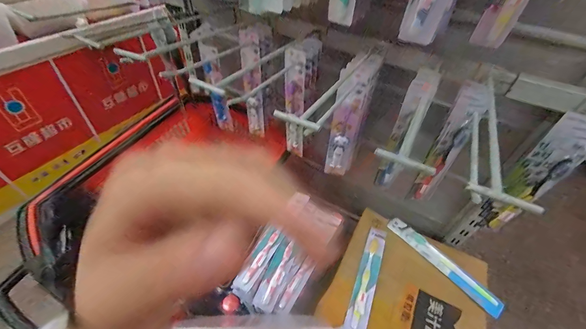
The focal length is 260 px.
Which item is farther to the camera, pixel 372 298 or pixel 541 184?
pixel 372 298

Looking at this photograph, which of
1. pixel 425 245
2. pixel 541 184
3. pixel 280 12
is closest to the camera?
pixel 280 12

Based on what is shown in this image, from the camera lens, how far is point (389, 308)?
48.4 centimetres

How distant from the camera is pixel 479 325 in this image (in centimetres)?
44.9

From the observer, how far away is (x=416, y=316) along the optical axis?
1.543 feet

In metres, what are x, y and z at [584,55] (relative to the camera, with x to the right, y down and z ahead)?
(0.375, -0.141, 0.336)

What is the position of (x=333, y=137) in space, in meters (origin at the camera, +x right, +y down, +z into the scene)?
(0.072, -0.048, 0.462)

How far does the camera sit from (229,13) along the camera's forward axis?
502 millimetres

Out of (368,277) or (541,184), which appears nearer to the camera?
(541,184)

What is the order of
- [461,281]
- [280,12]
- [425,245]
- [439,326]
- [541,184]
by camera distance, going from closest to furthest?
[280,12], [541,184], [439,326], [461,281], [425,245]

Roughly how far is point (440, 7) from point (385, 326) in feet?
1.622

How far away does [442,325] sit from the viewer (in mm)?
455

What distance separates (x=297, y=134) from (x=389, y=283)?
0.346 m

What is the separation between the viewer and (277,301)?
1.515 feet

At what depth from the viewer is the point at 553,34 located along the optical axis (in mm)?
335

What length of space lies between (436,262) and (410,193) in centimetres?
17.4

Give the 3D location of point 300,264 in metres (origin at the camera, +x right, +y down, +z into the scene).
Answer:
(0.014, 0.193, 0.502)

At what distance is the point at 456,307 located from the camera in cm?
47.1

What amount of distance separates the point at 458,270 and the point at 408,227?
123mm

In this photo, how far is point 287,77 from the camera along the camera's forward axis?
0.437 metres

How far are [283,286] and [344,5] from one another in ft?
1.479

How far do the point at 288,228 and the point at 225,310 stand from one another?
0.182 metres

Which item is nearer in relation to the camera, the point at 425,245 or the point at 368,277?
the point at 368,277
